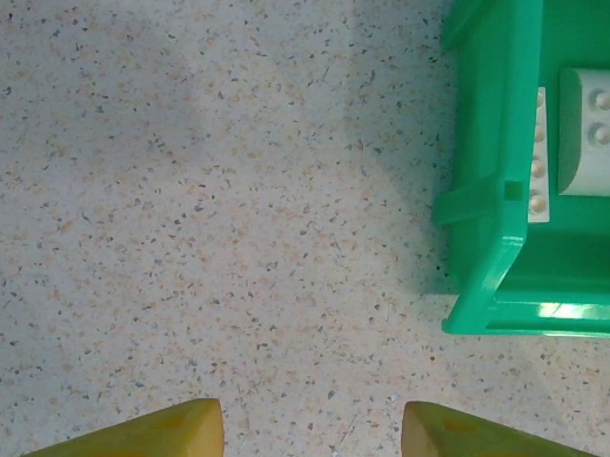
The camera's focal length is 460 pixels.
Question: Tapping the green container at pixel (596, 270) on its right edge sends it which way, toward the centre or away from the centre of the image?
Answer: Toward the centre.

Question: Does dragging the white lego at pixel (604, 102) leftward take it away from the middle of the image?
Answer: No.

